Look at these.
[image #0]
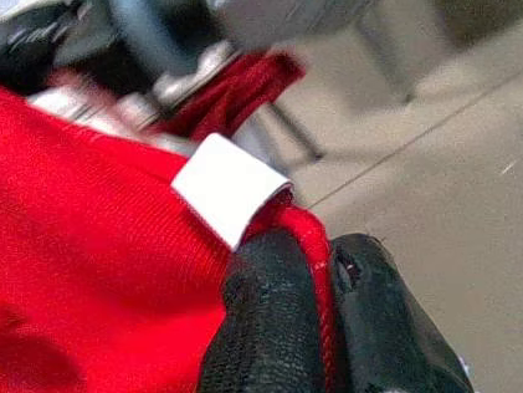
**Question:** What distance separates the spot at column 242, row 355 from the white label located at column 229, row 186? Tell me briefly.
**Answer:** About 1.5 inches.

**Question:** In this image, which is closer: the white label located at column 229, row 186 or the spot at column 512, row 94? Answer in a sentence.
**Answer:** I'd say the white label located at column 229, row 186.

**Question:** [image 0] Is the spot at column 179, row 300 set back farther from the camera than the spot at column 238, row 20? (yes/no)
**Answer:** no

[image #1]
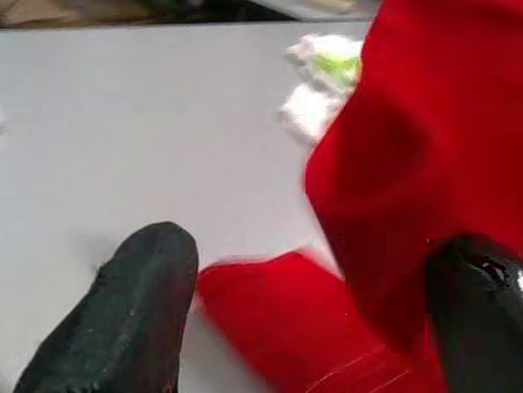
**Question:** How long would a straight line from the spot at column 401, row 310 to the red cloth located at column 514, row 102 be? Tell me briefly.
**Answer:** Estimated: 1.9 inches.

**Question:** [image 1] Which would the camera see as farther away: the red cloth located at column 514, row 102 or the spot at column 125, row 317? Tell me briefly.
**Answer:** The red cloth located at column 514, row 102, by depth.

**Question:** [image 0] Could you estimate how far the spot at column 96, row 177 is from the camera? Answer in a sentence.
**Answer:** It's 4.6 inches away.

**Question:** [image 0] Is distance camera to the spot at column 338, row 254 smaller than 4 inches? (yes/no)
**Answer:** yes

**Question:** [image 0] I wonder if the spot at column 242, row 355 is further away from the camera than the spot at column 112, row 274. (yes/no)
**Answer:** no

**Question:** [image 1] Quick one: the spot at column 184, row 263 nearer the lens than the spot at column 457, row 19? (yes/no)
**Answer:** yes

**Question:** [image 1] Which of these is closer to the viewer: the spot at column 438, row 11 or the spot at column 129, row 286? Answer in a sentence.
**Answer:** The spot at column 129, row 286 is the nearer one.

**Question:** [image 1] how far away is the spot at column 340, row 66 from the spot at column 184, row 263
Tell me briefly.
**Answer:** Roughly 20.9 inches in a straight line.

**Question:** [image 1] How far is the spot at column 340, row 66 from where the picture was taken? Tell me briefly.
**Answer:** Roughly 23.0 inches from the viewpoint.

